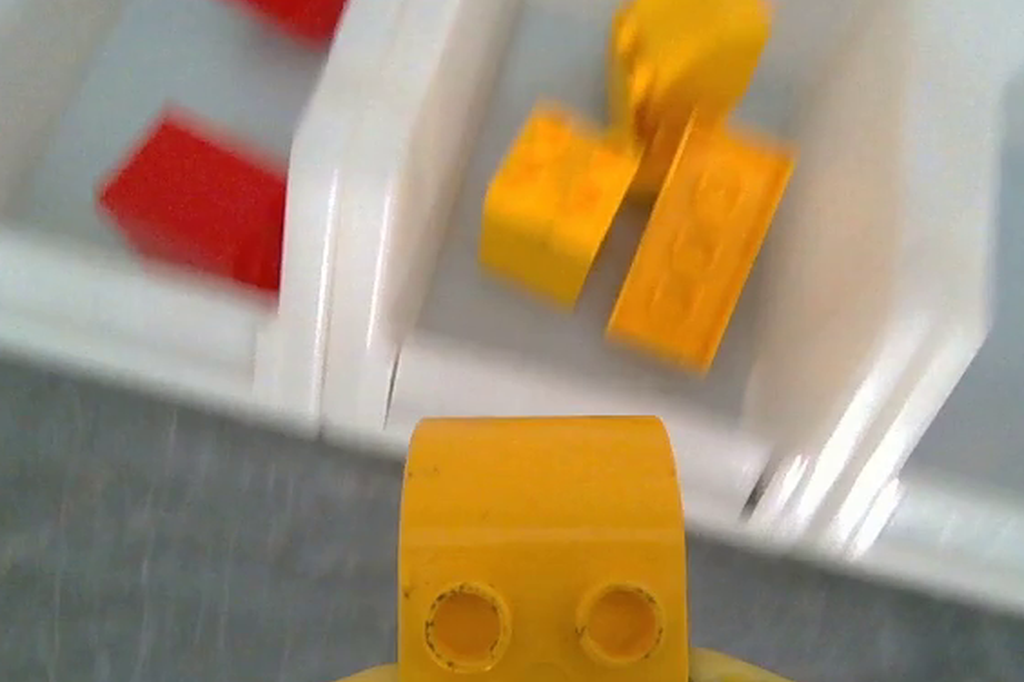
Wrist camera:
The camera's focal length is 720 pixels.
**Question:** With the gripper fingers opening to 4.8 centimetres, is the yellow-orange lego at (721, 194) too wide to fit between them? Return a boolean.
**Answer:** False

**Question:** In the photo, does the yellow brick at (560, 185) lie right or left of the yellow-orange lego at (721, 194)?
**Answer:** Left.

**Question:** Does the red lego at (196, 202) need to be pushed right or left to be horizontally centred in the photo?
**Answer:** Right.

**Question:** Does the yellow brick at (560, 185) measure more than 2.1 centimetres in width? Return a boolean.
**Answer:** True

